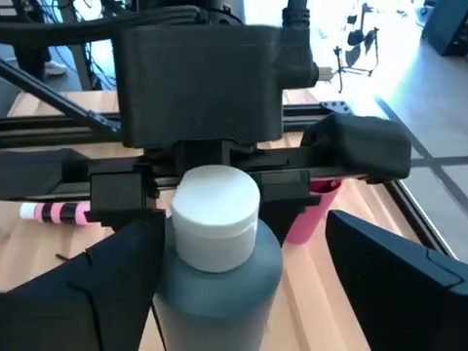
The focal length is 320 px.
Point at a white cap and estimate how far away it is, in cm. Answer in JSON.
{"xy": [213, 219], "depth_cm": 8.6}
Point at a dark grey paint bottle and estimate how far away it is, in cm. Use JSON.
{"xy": [210, 292], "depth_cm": 9.5}
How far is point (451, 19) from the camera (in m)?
2.924
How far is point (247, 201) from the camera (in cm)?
9.2
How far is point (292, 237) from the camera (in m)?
0.475
